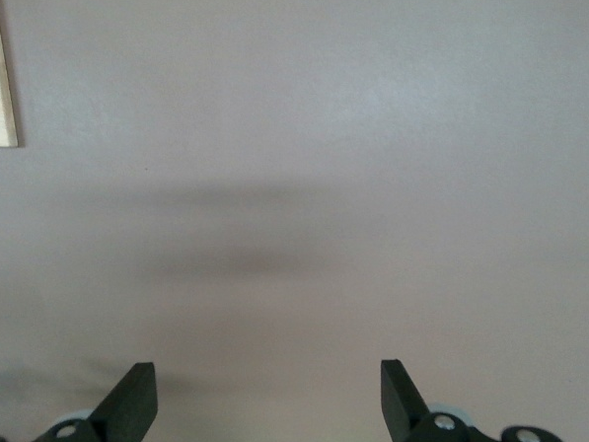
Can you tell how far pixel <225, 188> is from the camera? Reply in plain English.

The camera is 52.9 cm from pixel <225, 188>.

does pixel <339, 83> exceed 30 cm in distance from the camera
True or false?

true

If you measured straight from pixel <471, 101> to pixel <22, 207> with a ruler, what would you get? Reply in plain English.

roughly 64.1 cm

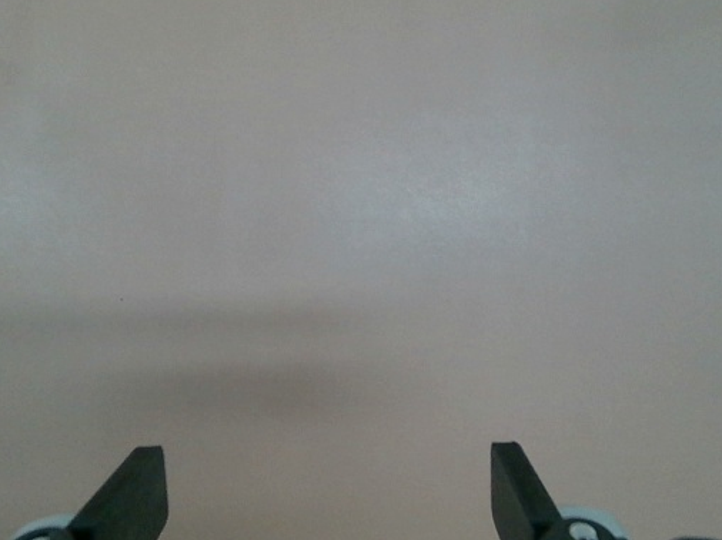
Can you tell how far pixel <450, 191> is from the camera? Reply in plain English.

The camera is 59.5 cm from pixel <450, 191>.

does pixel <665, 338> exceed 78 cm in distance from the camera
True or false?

false

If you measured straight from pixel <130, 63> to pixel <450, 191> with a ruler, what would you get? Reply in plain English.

roughly 37.2 cm

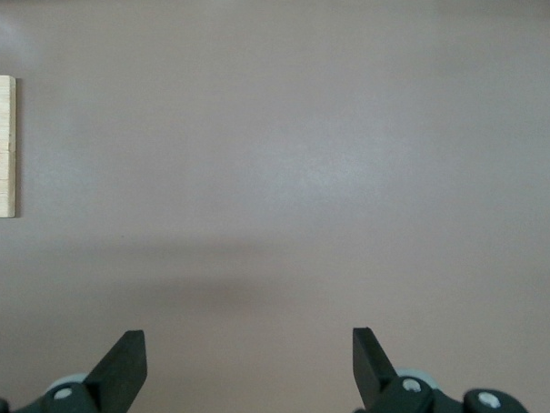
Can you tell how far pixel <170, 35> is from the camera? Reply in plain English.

The camera is 59.1 cm from pixel <170, 35>.

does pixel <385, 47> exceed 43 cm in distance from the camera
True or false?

true

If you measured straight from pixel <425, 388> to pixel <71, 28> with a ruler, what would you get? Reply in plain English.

roughly 71.9 cm

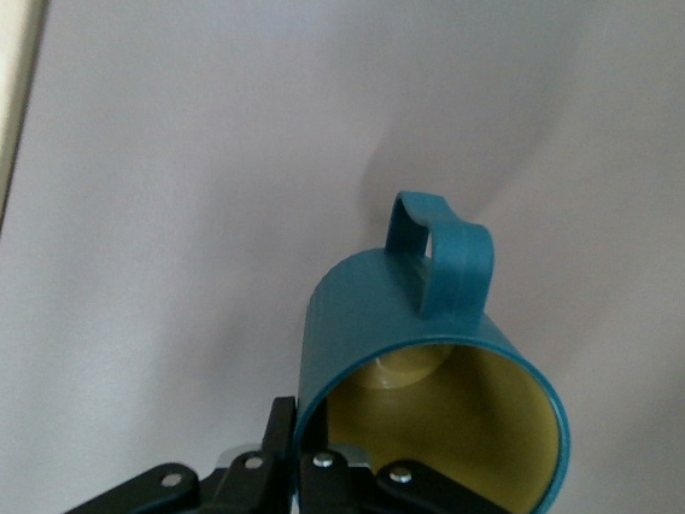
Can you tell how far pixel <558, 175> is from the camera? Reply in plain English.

The camera is 28.7 cm from pixel <558, 175>.

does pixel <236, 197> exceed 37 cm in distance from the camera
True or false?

false

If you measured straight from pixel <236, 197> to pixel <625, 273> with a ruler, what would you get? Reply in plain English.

roughly 26.2 cm

